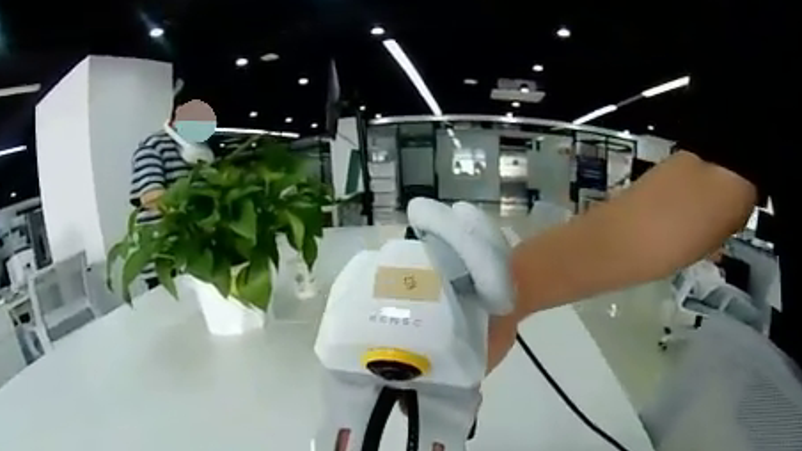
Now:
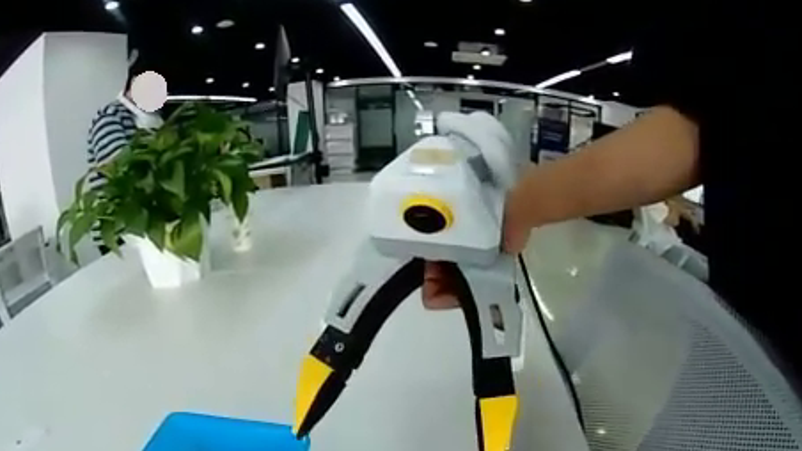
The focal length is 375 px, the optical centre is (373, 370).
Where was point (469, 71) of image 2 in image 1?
[508, 109]
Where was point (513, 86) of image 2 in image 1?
[551, 123]
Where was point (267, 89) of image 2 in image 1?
[309, 125]
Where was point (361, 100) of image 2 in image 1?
[402, 138]
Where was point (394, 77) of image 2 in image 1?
[434, 115]
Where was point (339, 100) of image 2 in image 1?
[381, 137]
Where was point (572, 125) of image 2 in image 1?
[609, 161]
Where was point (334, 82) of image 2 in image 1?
[375, 119]
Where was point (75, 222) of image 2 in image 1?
[129, 258]
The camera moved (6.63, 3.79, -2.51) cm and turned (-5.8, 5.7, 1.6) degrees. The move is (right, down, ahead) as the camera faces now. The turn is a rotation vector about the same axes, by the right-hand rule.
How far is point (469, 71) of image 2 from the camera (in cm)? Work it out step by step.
Match in image 1: (508, 109)
Lens distortion: too large to triangulate
Depth by eye ≈ 444.8 cm
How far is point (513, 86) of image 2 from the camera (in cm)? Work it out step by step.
Match in image 1: (551, 123)
Lens distortion: too large to triangulate
Depth by eye ≈ 442.8 cm
